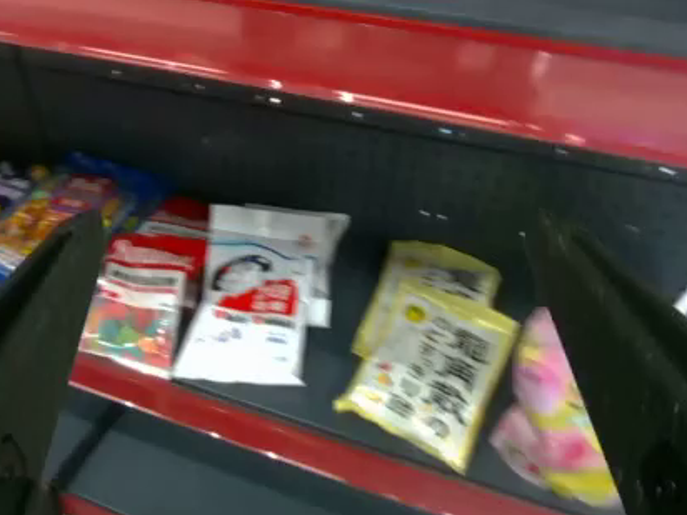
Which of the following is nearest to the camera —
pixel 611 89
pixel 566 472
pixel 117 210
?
pixel 611 89

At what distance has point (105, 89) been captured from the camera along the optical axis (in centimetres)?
68.8

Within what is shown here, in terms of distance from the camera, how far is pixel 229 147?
27.90 inches

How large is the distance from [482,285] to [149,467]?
62.0 centimetres

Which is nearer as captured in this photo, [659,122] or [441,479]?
[659,122]

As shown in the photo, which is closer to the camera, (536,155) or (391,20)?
(391,20)

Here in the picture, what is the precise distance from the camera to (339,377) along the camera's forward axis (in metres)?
0.598

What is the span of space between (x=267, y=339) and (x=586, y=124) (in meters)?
0.417

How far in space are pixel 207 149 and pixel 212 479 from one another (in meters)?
0.542

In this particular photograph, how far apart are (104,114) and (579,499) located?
27.90 inches

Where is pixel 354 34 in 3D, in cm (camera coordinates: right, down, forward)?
(0.5, -10.0, 24.7)

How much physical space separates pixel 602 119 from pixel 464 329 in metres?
0.412

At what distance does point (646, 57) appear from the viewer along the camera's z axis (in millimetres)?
234

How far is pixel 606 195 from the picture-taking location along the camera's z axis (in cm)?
63.6

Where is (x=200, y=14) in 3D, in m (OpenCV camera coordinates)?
(-0.068, -0.117, 0.256)

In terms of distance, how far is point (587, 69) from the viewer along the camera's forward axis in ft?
0.777

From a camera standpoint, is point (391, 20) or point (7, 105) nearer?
point (391, 20)

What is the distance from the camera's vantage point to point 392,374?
1.915 ft

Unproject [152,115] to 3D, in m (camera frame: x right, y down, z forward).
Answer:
(-0.253, -0.188, 0.701)

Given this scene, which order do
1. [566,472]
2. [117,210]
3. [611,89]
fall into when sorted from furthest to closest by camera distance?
[117,210] → [566,472] → [611,89]

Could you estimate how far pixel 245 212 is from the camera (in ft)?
2.181

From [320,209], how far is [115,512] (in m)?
0.590

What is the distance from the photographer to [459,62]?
0.245 metres
